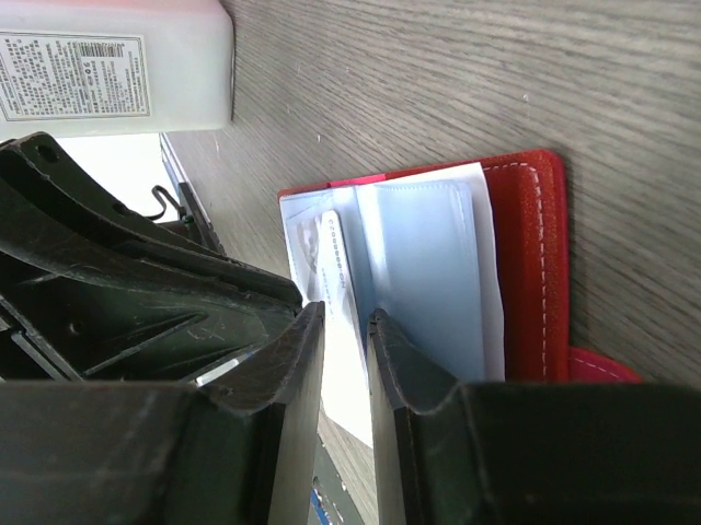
Question: What's the depth to the spot at (359, 483) in millimetres? Roughly is fine.
Answer: Along the camera's viewing axis, the spot at (359, 483) is 214 millimeters out.

Question: The spot at (536, 276) and the spot at (31, 253): distance in millimetres? Roughly is fine.
Answer: The direct distance between the spot at (536, 276) and the spot at (31, 253) works out to 146 millimeters.

Question: The spot at (507, 147) and the spot at (508, 36): distance in millimetres? Roughly is fine.
Answer: From the spot at (507, 147) to the spot at (508, 36) it is 23 millimeters.

